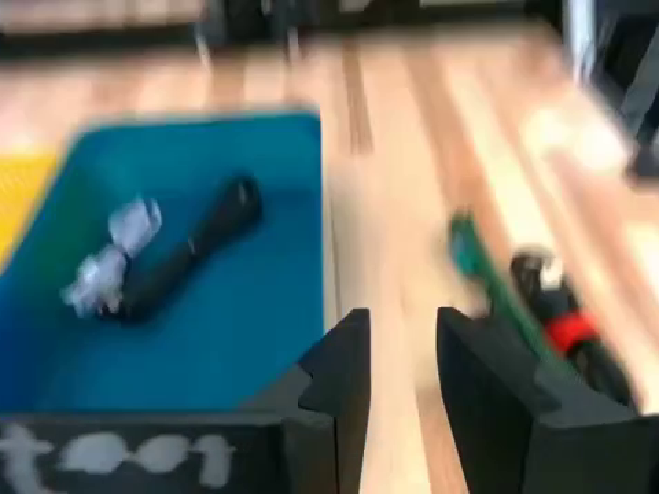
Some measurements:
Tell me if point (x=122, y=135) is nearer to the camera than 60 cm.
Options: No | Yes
Yes

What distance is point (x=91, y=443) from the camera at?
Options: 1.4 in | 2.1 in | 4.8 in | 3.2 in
1.4 in

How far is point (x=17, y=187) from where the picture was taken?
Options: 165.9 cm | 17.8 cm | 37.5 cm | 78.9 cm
37.5 cm

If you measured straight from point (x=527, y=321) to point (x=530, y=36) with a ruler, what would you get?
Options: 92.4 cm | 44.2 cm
44.2 cm

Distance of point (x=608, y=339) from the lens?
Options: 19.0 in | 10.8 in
10.8 in

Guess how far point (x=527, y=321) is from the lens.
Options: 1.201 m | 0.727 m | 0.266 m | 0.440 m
0.266 m

